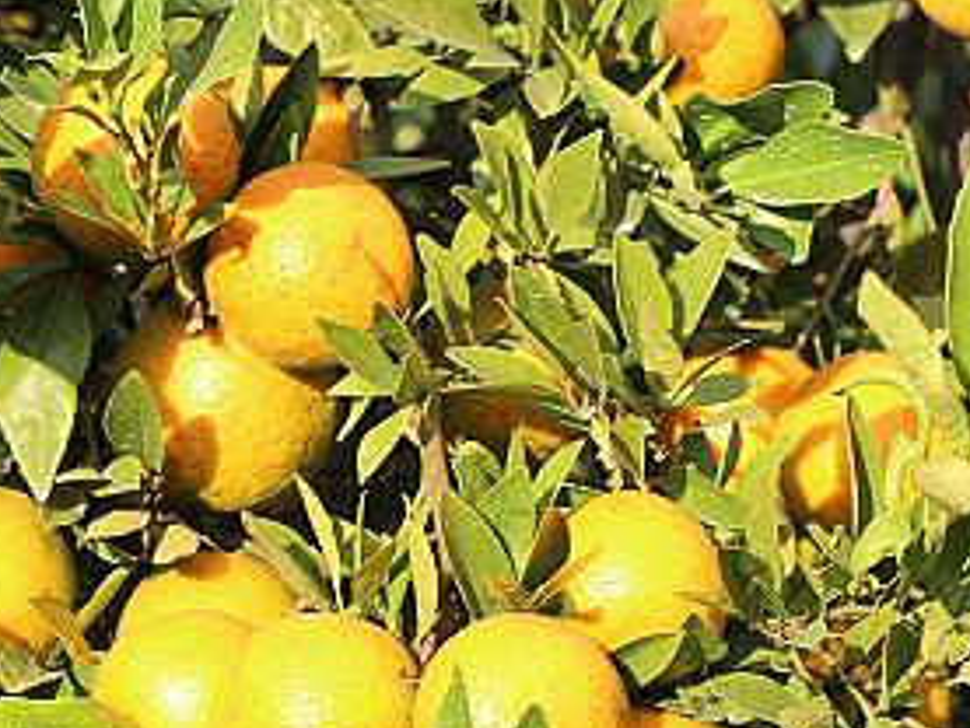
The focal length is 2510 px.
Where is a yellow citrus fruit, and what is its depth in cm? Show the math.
Location: (225, 414)
Edge pixels: (131, 334), (306, 474)
Size in the image = √((306 − 131)² + (474 − 334)²) = 224 px
True size ≈ 6.5 cm
Depth = focal length × true size / size in the image = 2510 × 6.5 / 224 = 72.8 cm
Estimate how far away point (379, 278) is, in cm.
69.7
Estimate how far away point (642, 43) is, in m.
0.786
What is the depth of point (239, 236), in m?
0.694
